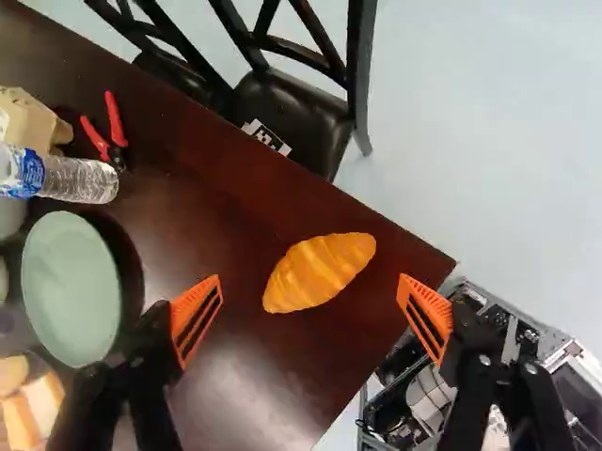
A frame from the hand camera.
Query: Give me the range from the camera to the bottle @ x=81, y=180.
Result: roughly 29.1 centimetres
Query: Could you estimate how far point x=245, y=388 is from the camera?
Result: roughly 29.4 centimetres
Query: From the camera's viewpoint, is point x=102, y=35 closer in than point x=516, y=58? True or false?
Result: false
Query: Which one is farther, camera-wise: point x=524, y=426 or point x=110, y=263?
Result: point x=110, y=263
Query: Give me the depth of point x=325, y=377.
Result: roughly 26.4 centimetres
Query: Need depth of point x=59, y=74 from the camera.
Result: roughly 36.0 centimetres
